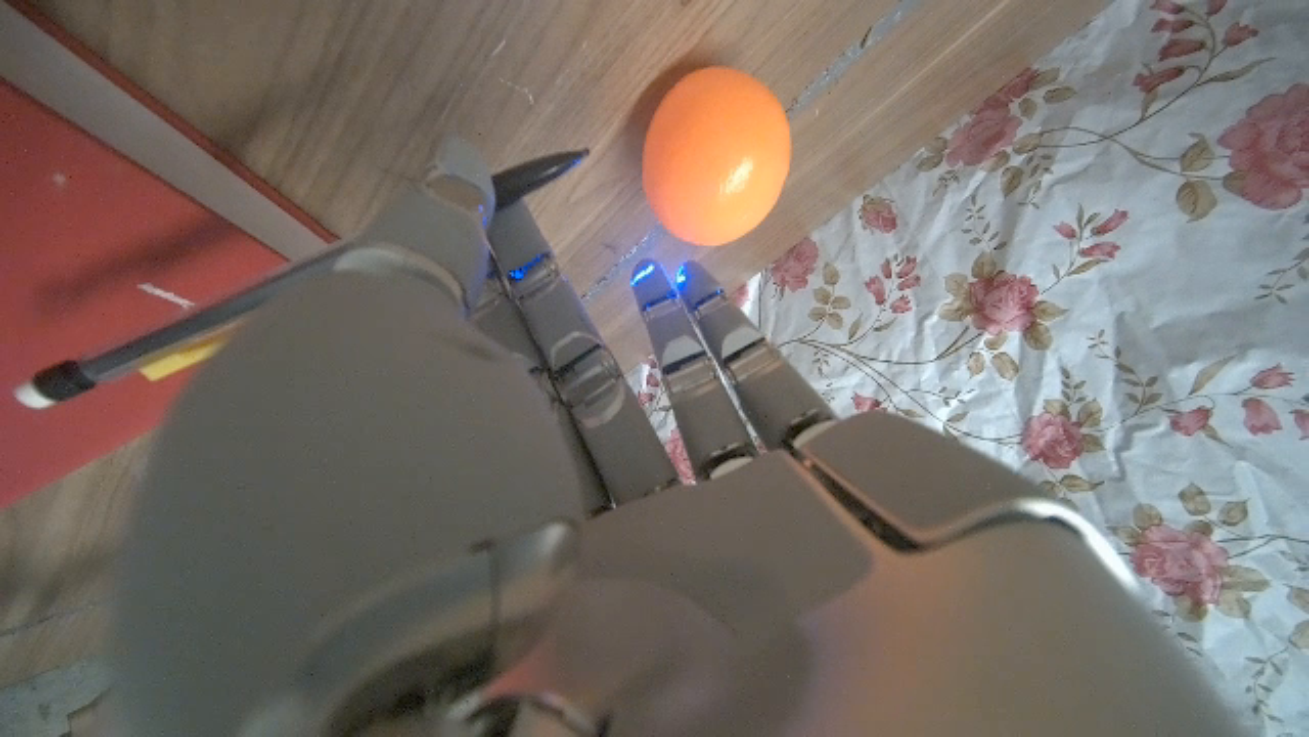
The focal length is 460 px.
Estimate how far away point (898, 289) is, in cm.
49.2
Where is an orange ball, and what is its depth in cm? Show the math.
Pixel: (716, 162)
Opposite edges: (650, 130), (782, 184)
Size in pixels = √((782 - 650)² + (184 - 130)²) = 143 px
Actual size ≈ 6.8 cm
Distance = focal length × actual size / size in pixels = 460 × 6.8 / 143 = 21.9 cm
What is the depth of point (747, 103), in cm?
20.4
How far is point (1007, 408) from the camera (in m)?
0.45
